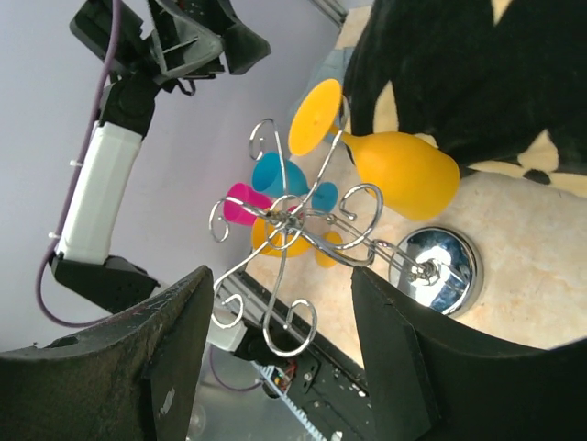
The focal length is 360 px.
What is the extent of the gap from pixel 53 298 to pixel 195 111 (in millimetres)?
496

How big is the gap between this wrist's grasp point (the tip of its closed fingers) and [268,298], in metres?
0.717

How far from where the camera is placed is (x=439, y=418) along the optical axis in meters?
0.067

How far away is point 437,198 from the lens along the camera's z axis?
36.6 cm

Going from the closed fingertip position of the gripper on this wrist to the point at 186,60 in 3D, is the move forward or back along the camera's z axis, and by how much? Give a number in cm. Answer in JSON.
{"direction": "forward", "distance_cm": 23.4}

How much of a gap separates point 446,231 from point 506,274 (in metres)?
0.100

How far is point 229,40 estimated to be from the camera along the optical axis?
0.425 meters

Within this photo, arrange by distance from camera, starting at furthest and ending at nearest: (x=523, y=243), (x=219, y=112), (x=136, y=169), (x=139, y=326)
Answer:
(x=219, y=112), (x=136, y=169), (x=523, y=243), (x=139, y=326)

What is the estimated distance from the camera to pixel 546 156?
1.249 feet

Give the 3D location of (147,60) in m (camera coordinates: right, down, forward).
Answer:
(-0.179, -0.200, 0.437)

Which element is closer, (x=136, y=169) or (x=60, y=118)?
(x=60, y=118)

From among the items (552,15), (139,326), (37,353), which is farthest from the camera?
(552,15)

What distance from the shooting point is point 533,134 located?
14.39 inches

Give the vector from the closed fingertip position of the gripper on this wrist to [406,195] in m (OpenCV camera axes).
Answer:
(0.117, -0.048, 0.208)

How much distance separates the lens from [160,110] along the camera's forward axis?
0.752 meters

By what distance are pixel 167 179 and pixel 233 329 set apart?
0.380 metres

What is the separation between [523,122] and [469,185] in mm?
193

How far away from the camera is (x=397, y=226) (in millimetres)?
628

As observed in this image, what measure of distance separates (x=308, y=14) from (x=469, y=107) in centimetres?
62.9

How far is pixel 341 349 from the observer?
65.2 centimetres

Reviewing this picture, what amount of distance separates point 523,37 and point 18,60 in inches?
29.01

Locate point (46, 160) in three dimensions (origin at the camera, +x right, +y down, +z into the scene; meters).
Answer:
(-0.460, -0.118, 0.663)

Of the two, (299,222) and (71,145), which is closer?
(299,222)

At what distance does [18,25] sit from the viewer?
1.922 ft

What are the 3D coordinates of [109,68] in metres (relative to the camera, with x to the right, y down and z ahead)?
(-0.223, -0.188, 0.431)

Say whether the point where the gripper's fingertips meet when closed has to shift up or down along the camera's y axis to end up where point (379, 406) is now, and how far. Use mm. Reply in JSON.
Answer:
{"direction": "down", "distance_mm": 35}

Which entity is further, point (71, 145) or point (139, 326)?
point (71, 145)
